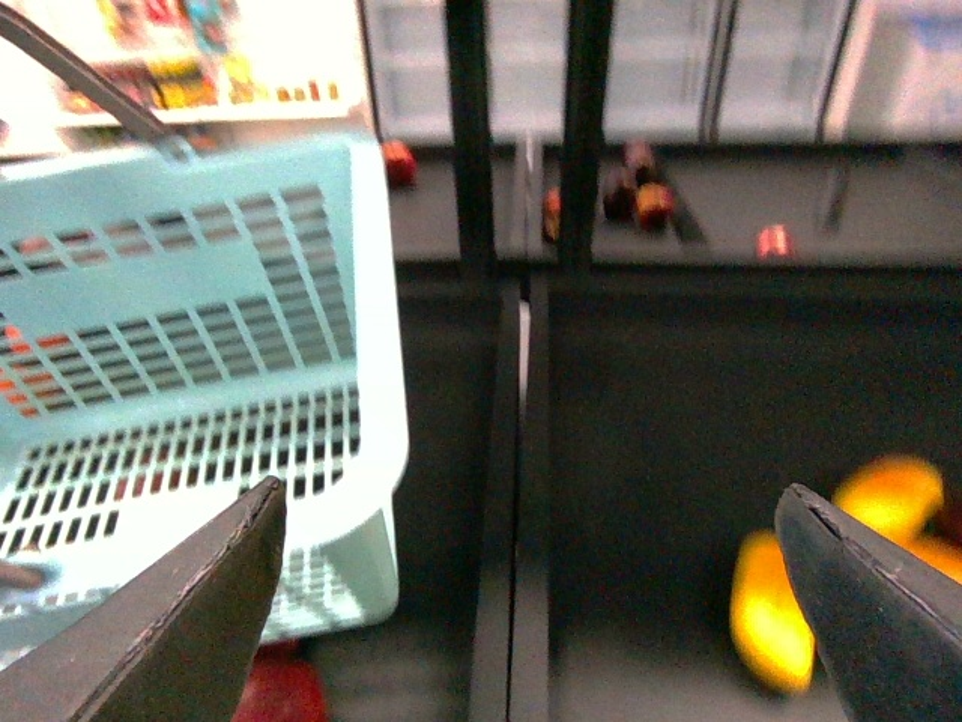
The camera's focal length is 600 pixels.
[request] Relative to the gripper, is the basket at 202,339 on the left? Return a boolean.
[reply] true
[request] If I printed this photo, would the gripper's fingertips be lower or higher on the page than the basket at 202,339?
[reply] lower
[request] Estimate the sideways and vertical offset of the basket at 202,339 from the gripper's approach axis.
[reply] 227 millimeters left, 144 millimeters down
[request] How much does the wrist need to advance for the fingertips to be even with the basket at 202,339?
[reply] 338 millimeters
